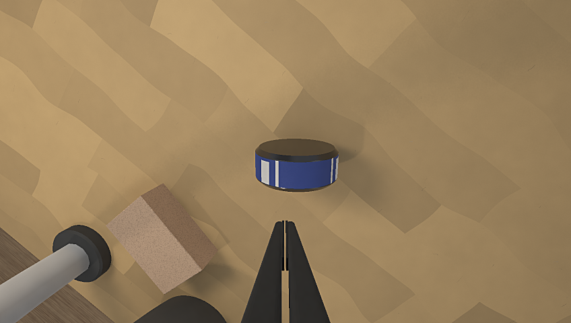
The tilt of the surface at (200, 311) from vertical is 15 degrees.
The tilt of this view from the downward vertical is 20 degrees.
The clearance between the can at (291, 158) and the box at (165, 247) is 14.0 cm.
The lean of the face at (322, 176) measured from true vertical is 45 degrees.
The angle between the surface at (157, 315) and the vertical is 12 degrees.
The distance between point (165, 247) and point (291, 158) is 21.8 cm.
